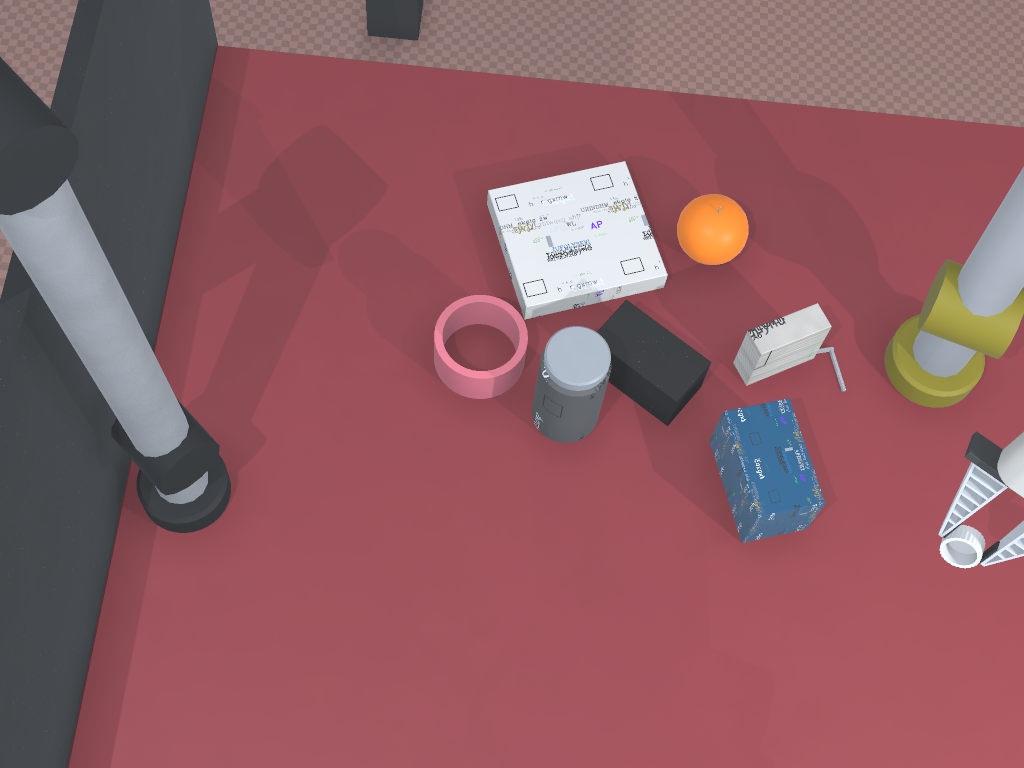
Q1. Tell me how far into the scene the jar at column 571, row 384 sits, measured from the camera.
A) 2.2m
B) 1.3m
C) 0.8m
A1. B

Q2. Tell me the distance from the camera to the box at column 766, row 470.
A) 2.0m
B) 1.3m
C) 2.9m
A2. B

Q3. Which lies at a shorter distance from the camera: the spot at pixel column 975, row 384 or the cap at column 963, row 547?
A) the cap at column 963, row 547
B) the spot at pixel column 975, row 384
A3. A

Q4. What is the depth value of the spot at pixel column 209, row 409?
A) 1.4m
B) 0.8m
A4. A

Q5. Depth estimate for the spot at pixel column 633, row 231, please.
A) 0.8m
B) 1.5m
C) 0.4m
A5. B

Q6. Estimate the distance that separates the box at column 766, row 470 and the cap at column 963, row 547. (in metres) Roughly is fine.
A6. 0.3m

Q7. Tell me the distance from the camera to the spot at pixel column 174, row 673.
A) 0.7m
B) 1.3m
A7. B

